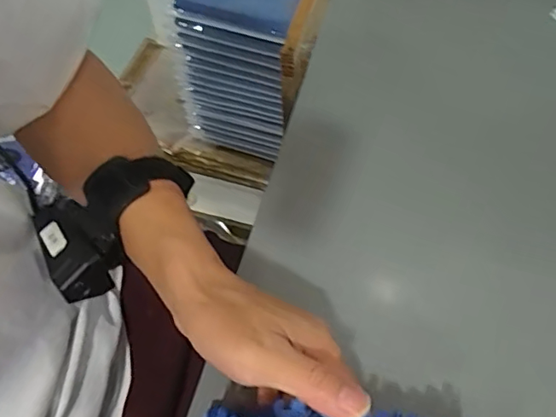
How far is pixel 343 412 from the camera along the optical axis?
0.850 feet

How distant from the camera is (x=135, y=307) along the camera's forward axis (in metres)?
0.478

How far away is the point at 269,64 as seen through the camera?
2.278 ft

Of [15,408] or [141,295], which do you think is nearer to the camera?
[15,408]

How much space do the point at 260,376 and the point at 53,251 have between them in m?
0.163

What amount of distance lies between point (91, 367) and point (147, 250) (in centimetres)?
15.6

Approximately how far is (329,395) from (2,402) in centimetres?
21.7

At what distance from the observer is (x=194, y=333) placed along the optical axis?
0.937ft

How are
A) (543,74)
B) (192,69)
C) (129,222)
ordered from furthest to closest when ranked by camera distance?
1. (192,69)
2. (543,74)
3. (129,222)

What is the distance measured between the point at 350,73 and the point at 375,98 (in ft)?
0.136

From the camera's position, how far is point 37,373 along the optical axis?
374mm

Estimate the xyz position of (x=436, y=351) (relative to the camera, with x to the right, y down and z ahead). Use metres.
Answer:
(0.115, 0.103, 0.356)

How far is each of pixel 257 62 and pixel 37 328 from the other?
1.493 ft

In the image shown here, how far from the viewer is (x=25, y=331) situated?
354mm

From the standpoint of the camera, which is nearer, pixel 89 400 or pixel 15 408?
pixel 15 408

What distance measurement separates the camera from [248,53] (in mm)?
694

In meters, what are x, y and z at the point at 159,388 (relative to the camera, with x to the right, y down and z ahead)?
(-0.102, 0.159, 0.473)

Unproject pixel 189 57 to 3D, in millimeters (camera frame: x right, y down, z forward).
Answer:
(-121, -216, 744)

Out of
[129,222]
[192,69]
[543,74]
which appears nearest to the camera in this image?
[129,222]

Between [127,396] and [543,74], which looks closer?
[127,396]

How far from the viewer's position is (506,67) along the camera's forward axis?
55.8 centimetres

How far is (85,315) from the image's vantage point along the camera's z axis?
43.0 cm

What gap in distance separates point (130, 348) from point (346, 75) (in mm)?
373
